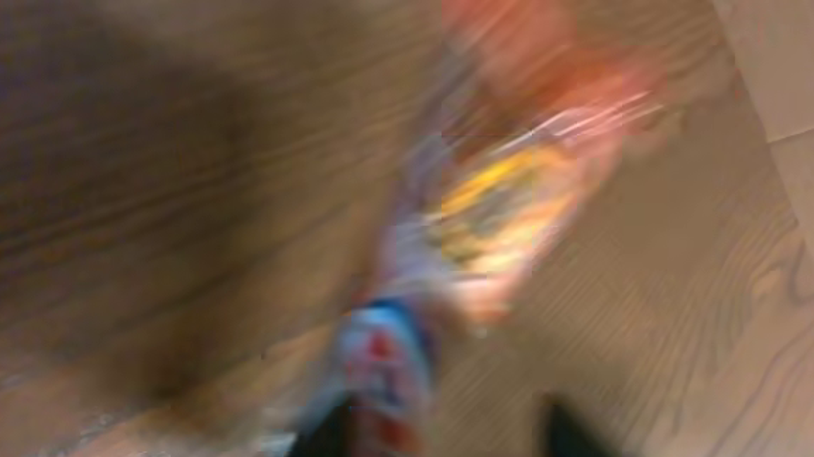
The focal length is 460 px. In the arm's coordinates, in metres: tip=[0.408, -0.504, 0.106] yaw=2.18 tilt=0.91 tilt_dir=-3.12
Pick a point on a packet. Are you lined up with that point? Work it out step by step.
Packet: pixel (487, 212)
Going straight down, the gripper lands at: (287, 395)
Offset right in the image ≈ 0.097 m
Offset up in the image ≈ 0.094 m
Image right, in the arm's axes = (cos(yaw), sin(yaw)) = (cos(2.18), sin(2.18)) = (-0.572, 0.820)
Image up, in the arm's axes = (-sin(yaw), cos(yaw)) = (-0.820, -0.572)
Move = offset right × image right + offset up × image up = 0.097 × (-0.572, 0.820) + 0.094 × (-0.820, -0.572) = (-0.133, 0.026) m
Goal = tip + move = (0.408, -0.504) + (-0.133, 0.026) = (0.275, -0.478) m
Distance to move = √((-0.133)² + 0.026²) = 0.136 m
Lined up (within 0.02 m)? 0.136 ≥ 0.02, so no
